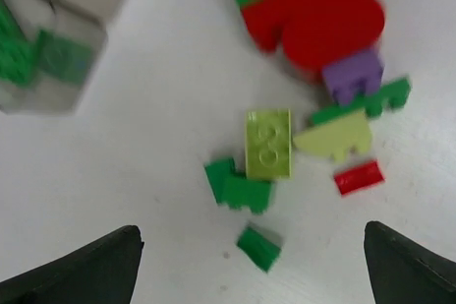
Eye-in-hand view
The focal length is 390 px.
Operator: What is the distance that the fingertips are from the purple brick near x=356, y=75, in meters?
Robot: It's 0.114m.
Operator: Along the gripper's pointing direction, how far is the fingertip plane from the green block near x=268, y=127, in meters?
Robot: Roughly 0.118m ahead of the tips.
